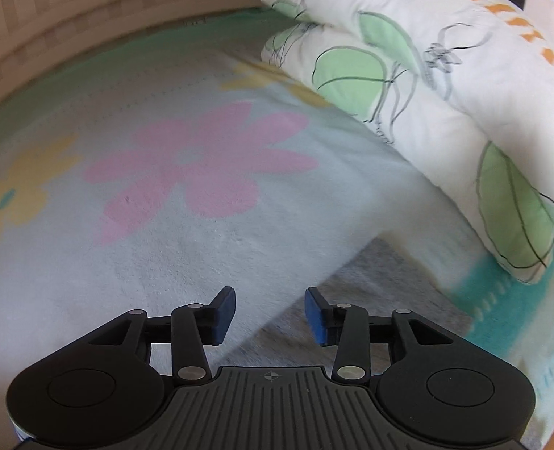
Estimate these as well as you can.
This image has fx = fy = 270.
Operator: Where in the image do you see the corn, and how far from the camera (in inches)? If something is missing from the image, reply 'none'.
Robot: none
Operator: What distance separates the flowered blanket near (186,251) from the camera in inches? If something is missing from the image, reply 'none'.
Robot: 9.4 in.
